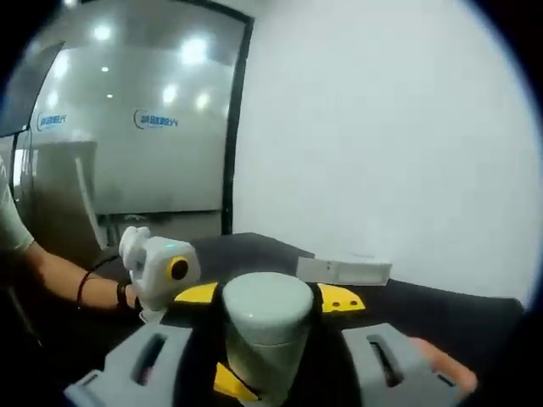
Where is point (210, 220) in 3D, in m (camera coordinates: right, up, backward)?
(-0.333, -0.097, -0.970)

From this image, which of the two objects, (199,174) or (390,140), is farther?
(199,174)

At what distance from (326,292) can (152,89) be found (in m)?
1.022

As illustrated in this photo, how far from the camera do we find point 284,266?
498mm

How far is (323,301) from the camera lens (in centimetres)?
8.4

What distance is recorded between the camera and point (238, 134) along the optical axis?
94.2 centimetres

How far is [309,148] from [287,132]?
0.444 ft

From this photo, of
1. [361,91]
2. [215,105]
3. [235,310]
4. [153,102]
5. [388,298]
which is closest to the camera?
[235,310]

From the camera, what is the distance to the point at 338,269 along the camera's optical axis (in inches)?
15.14

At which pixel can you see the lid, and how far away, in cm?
(265, 307), 8.3 cm

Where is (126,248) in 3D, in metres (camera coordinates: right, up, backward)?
(-0.130, -0.042, -0.120)

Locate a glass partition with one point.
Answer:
(136,127)

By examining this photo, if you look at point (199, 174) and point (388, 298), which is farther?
point (199, 174)

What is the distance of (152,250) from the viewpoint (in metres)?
0.129

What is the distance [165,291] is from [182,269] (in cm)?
2.9

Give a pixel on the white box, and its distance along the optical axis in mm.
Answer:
(344, 271), 381 mm

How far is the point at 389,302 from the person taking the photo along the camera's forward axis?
0.936 feet

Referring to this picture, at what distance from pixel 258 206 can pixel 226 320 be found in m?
0.747

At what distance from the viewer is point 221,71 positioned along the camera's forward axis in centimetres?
83.2

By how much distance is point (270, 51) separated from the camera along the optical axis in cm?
72.8
